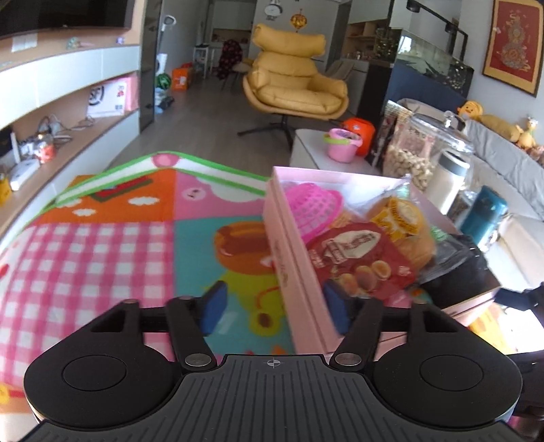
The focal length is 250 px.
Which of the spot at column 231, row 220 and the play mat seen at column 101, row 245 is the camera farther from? The spot at column 231, row 220
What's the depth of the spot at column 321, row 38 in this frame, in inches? About 69.7 in
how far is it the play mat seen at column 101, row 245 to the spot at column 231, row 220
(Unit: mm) About 148 mm
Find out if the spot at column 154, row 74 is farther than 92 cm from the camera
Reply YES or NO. YES
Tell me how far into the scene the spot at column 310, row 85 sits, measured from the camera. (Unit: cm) About 183.0 cm
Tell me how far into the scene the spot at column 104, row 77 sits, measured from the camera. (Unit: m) About 1.027 m
